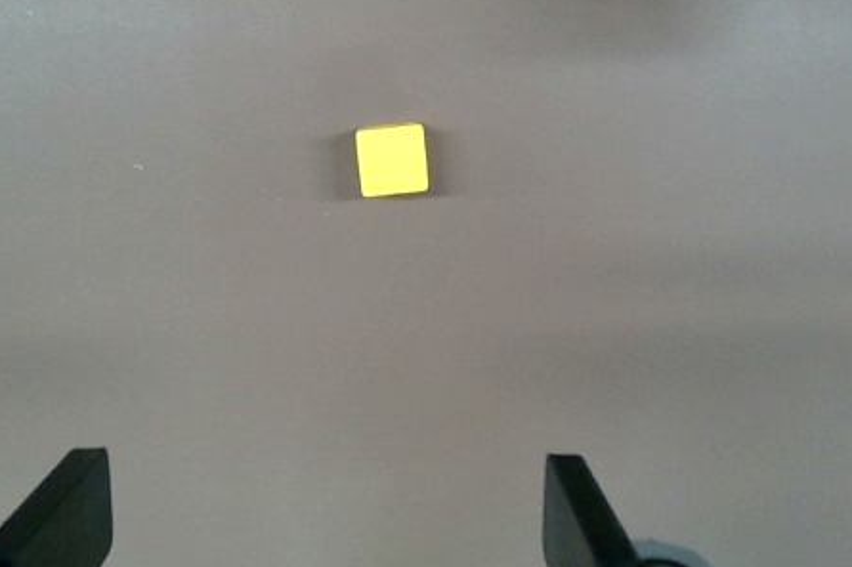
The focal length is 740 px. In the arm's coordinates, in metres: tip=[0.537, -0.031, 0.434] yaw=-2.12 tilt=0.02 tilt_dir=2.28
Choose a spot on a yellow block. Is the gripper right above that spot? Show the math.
Yellow block: at (392, 163)
Spot straight below the gripper: (367, 206)
Error right in the image ≈ 0.020 m
Error up in the image ≈ 0.039 m
Image right, in the arm's axes = (cos(yaw), sin(yaw)) = (cos(-2.12), sin(-2.12)) = (-0.522, -0.853)
Image up, in the arm's axes = (-sin(yaw), cos(yaw)) = (0.853, -0.522)
Move = error right × image right + error up × image up = 0.020 × (-0.522, -0.853) + 0.039 × (0.853, -0.522) = (0.023, -0.037) m
New position = tip + move = (0.537, -0.031) + (0.023, -0.037) = (0.560, -0.068) m
Distance to move = √(0.023² + (-0.037)²) = 0.044 m
Lined up (within 0.02 m)? 0.044 ≥ 0.02, so no
